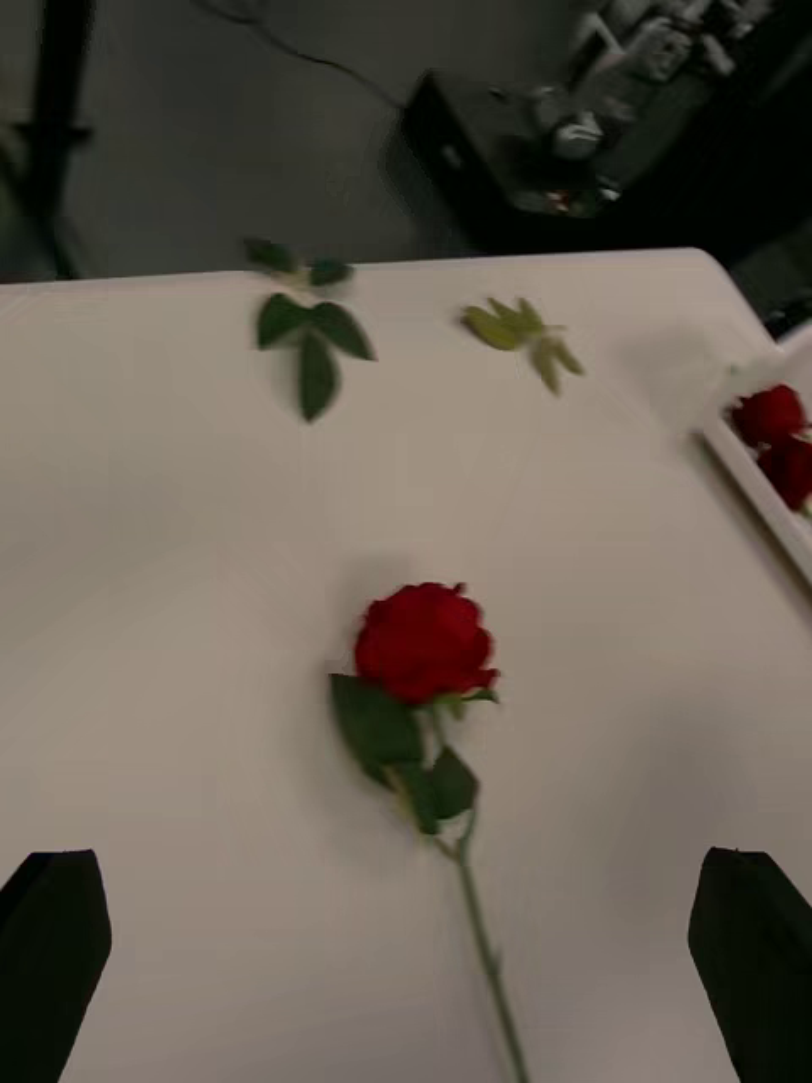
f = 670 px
| which nearer the red rose at (427, 640) vs the large green leaf at (330, 322) | The red rose |
| gripper opening for the red rose at (427, 640) | 7.2 centimeters |
| real distance the large green leaf at (330, 322) to the red rose at (427, 640) | 26.9 centimeters |
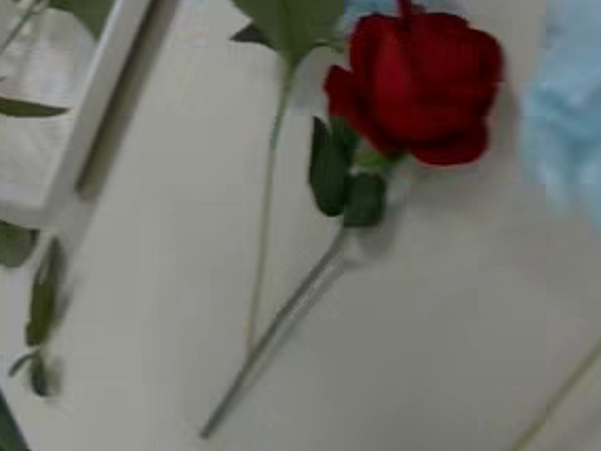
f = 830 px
| which nearer the stem at (334, 249) vs the bloom at (414, 81) | The bloom |
| gripper opening for the bloom at (414, 81) | 7.3 centimeters |
| real distance the stem at (334, 249) to the bloom at (414, 81) | 13.3 centimeters |
